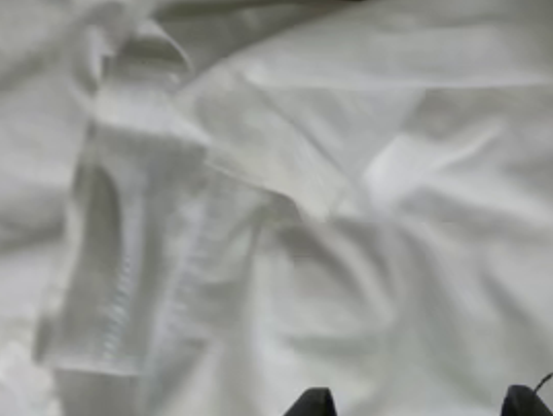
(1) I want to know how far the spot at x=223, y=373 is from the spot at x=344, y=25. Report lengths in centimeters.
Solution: 13.3 centimeters.
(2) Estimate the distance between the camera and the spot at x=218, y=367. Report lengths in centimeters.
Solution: 25.6 centimeters.
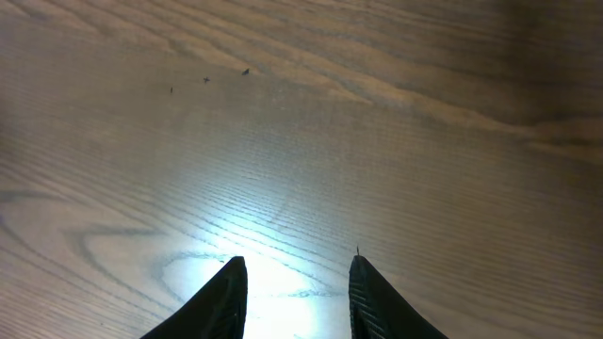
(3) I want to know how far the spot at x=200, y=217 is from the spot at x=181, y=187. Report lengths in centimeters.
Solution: 3.6 centimeters.
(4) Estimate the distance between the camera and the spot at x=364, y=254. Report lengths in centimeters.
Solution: 29.0 centimeters.
